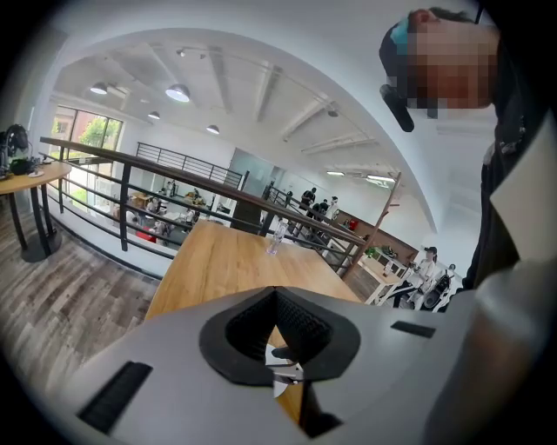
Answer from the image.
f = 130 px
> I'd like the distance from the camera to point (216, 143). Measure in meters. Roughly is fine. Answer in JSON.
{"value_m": 4.5}
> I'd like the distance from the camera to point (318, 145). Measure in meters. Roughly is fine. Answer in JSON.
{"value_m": 4.2}
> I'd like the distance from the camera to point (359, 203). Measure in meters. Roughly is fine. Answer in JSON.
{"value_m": 4.5}
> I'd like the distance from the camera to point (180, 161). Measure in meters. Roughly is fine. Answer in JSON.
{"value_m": 4.3}
